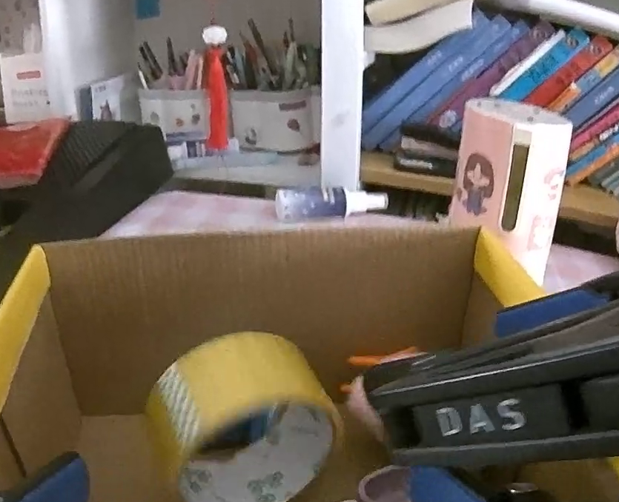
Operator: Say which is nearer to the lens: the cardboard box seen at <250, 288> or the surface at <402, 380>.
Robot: surface at <402, 380>
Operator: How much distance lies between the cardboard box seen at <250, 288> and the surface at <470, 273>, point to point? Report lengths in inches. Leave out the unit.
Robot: 4.8
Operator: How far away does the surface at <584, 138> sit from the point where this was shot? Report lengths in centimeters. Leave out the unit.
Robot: 59.8
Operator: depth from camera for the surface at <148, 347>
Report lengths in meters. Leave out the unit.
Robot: 0.292
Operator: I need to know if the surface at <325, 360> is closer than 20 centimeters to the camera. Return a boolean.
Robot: False
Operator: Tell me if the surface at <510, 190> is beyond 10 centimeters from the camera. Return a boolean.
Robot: True
